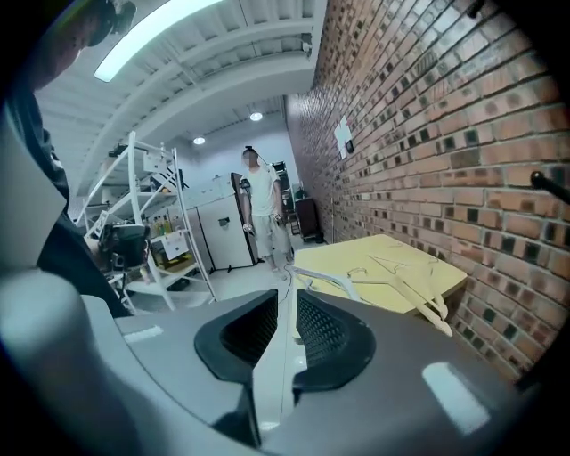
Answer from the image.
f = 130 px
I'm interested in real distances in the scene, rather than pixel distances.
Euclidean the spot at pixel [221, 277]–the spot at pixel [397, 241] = 2.66 m
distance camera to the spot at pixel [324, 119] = 1.25 m
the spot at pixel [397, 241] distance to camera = 0.62 m
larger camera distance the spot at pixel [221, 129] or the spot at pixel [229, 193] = the spot at pixel [221, 129]
